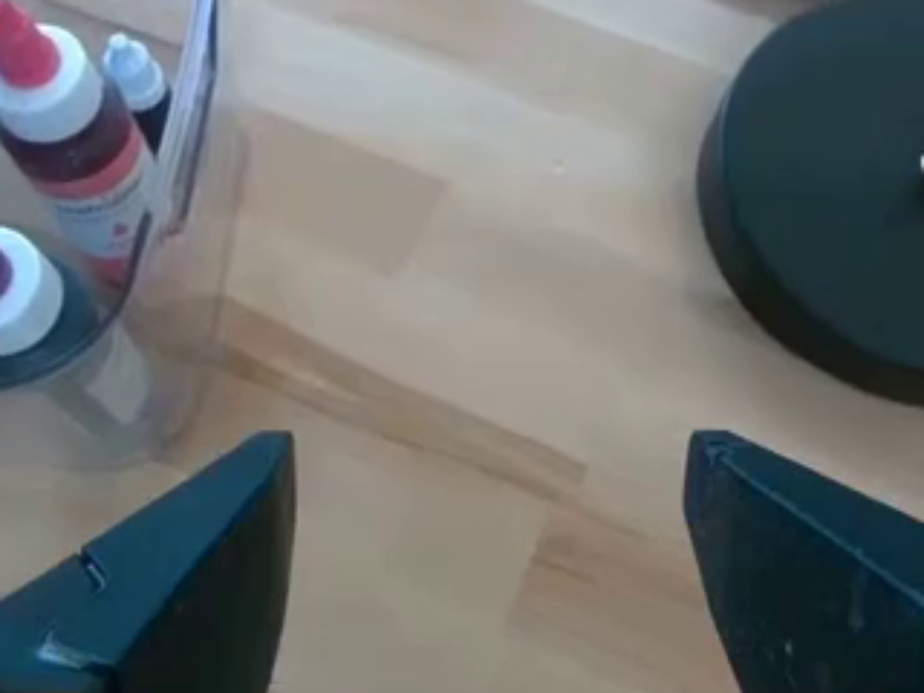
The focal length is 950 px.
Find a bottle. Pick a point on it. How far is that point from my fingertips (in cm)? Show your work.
Where the fingertips would meet: pixel (513, 484), depth ~ 10.9 cm
Bottle: pixel (70, 137), depth ~ 20.3 cm
Ahead = object depth - fingertip depth = 20.3 - 10.9 = 9.4 cm
Right of the fingertips ~ -8.6 cm
Down from the fingertips ~ -5.9 cm
Distance = sqrt(ahead**2 + right**2 + down**2) = sqrt(9.4**2 + (-8.6)**2 + (-5.9)**2) = 14.0 cm
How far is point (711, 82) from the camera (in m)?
0.355
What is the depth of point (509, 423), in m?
0.304
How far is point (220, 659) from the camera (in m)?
0.079
